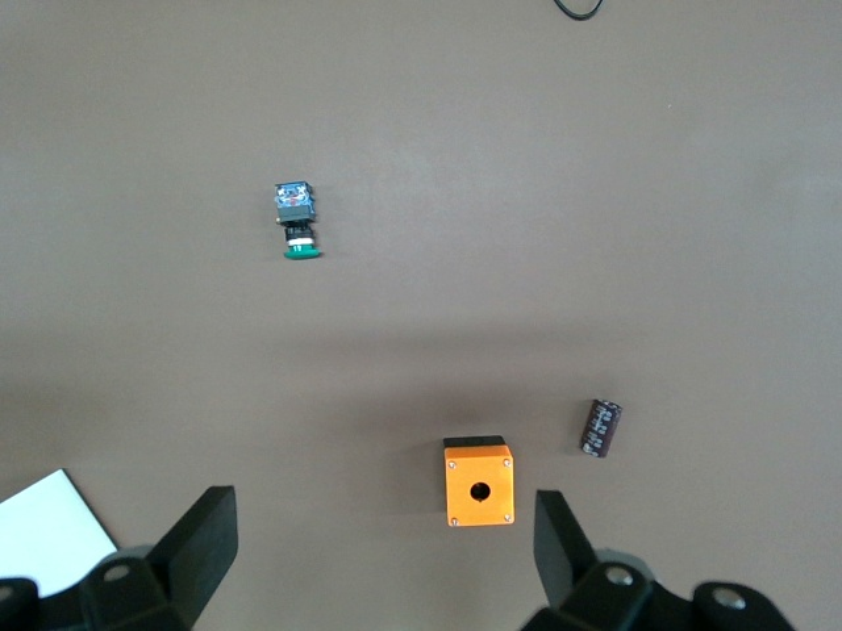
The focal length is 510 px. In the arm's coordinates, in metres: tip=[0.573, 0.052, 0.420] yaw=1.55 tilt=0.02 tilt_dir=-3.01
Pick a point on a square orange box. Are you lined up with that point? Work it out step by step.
Square orange box: at (479, 484)
Where the gripper would land: (412, 332)
Error right in the image ~ 0.072 m
Error up in the image ~ -0.166 m
Image right, in the arm's axes = (cos(yaw), sin(yaw)) = (cos(1.55), sin(1.55)) = (0.021, 1.000)
Image up, in the arm's axes = (-sin(yaw), cos(yaw)) = (-1.000, 0.021)
Move = error right * image right + error up * image up = 0.072 * (0.021, 1.000) + (-0.166) * (-1.000, 0.021) = (0.168, 0.069) m
New position = tip + move = (0.573, 0.052) + (0.168, 0.069) = (0.741, 0.121) m
Length of the move = sqrt(0.168**2 + 0.069**2) = 0.182 m
Lined up (within 0.02 m)? 0.182 >= 0.02, so no
